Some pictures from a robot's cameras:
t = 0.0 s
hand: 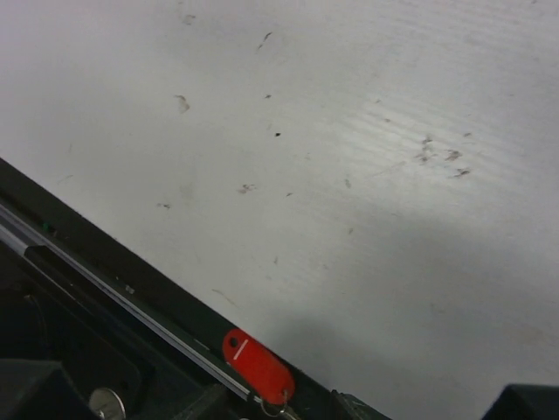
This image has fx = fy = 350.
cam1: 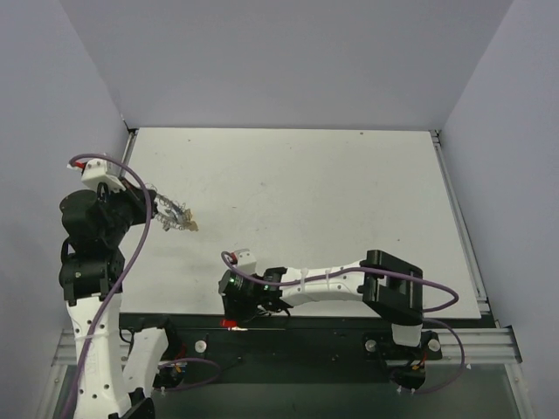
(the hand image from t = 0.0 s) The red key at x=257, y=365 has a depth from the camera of 158 mm.
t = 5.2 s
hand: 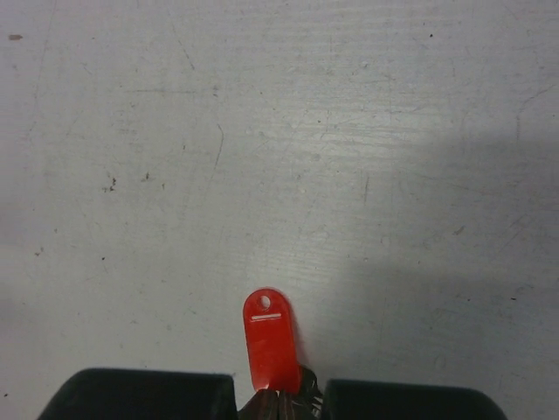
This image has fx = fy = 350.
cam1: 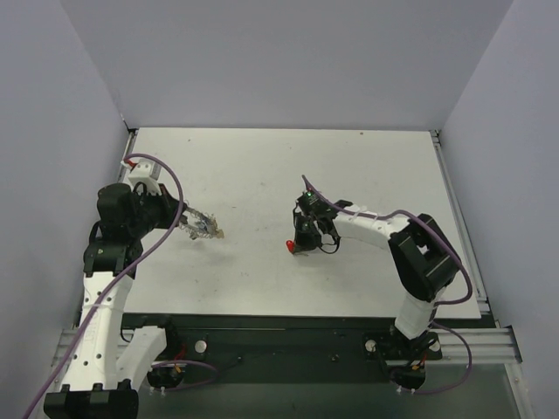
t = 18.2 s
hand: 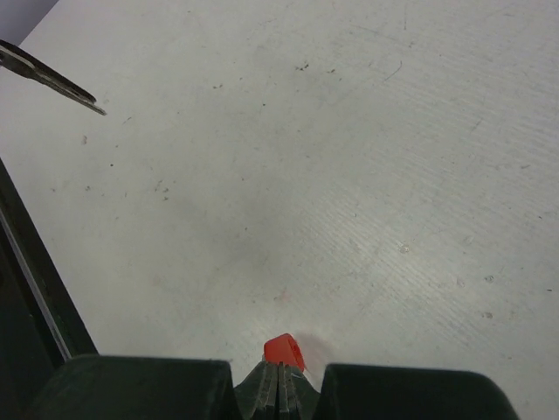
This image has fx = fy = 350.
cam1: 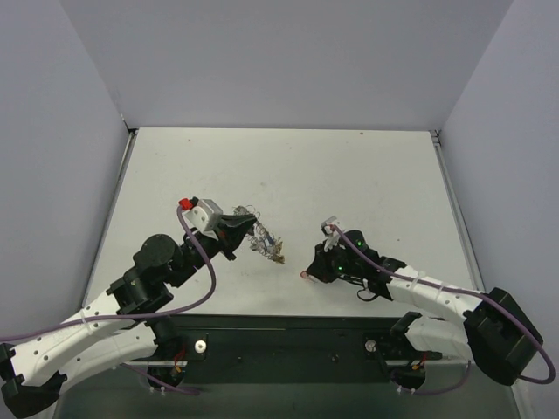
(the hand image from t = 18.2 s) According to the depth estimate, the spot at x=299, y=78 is 252 mm from the camera.
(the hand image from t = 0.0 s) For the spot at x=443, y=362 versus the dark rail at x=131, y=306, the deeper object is the dark rail at x=131, y=306.
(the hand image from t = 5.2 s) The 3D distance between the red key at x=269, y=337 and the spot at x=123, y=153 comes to 110 mm.
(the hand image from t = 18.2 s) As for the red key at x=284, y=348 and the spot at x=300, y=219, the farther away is the spot at x=300, y=219.
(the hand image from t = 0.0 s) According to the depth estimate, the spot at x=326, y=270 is 150 mm from the camera.
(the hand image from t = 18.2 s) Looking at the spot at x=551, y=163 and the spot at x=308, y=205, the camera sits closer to the spot at x=551, y=163.
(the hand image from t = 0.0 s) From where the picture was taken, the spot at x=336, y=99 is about 144 mm away.
